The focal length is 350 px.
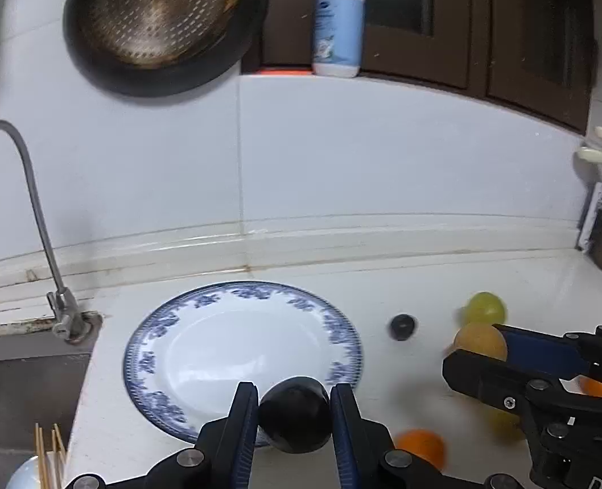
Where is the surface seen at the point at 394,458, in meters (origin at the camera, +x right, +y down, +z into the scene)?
(0.023, 0.051, 0.071)

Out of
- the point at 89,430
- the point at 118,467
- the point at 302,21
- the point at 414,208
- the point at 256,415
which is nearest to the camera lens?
the point at 256,415

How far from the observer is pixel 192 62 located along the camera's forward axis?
1.060ft

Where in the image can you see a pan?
(161,3)

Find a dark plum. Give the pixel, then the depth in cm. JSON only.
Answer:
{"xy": [296, 418], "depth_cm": 11.0}

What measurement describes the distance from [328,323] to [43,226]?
0.317 meters

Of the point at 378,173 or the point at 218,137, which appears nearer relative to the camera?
the point at 218,137

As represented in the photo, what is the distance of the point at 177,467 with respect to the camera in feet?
0.215

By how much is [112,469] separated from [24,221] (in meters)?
0.353

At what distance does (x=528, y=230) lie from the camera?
1.855 ft

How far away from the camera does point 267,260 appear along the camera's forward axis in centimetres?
46.7

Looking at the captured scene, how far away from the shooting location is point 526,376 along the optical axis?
10.6 cm

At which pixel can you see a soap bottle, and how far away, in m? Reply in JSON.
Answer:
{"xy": [338, 15], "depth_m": 0.368}

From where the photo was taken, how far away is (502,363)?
4.68 inches

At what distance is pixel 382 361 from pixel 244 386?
233 mm

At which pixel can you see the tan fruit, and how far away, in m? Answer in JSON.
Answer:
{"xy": [480, 339], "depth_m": 0.147}

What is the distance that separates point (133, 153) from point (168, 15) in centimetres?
17.1

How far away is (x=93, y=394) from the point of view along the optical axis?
0.256 meters

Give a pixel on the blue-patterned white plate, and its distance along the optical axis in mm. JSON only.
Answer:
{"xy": [240, 305], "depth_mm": 378}

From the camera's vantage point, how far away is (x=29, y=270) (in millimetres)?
379

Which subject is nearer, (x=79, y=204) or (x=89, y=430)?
(x=89, y=430)

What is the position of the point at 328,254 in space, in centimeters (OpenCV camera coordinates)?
(3.7, 1.4, 48.5)
